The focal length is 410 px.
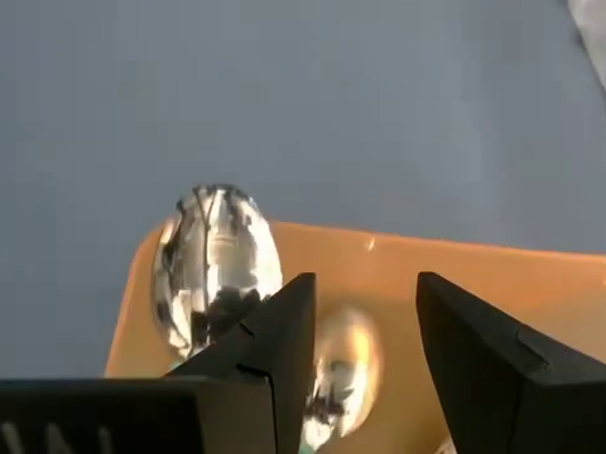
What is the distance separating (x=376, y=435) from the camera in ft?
0.566

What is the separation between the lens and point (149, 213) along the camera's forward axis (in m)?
0.207

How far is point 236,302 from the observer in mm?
120

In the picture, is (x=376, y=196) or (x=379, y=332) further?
(x=376, y=196)

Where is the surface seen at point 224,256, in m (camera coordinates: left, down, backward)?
(0.023, 0.009, -0.123)

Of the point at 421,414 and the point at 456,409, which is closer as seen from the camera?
the point at 456,409

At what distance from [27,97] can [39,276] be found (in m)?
0.101

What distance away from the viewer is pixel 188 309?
0.121 meters

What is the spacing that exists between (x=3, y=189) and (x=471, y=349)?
224mm

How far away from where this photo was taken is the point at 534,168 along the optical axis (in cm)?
22.8

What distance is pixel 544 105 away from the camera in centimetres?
24.5

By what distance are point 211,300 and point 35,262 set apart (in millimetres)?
121

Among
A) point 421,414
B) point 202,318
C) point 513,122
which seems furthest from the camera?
point 513,122

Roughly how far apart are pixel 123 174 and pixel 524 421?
20.6cm

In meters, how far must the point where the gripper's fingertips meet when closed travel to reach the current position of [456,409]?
0.035

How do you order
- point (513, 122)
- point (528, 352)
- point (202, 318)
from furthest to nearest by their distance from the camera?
point (513, 122), point (202, 318), point (528, 352)

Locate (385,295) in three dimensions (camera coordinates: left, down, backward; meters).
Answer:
(-0.040, 0.033, -0.194)

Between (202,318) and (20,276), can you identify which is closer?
(202,318)

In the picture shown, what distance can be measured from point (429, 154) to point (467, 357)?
0.563 ft

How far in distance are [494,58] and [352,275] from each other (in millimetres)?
183

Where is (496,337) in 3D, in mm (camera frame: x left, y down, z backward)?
(-34, 19, -69)

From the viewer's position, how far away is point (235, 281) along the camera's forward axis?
4.78 inches

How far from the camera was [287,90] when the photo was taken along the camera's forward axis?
0.240 meters

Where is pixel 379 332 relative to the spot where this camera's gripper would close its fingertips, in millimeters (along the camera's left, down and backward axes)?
(-16, 30, -81)

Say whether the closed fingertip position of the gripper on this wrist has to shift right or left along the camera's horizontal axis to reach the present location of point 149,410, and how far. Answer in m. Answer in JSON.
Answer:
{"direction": "left", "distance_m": 0.033}

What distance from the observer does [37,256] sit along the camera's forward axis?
197mm

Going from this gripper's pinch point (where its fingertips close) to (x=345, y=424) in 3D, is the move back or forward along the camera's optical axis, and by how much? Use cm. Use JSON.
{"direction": "forward", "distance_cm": 5.8}
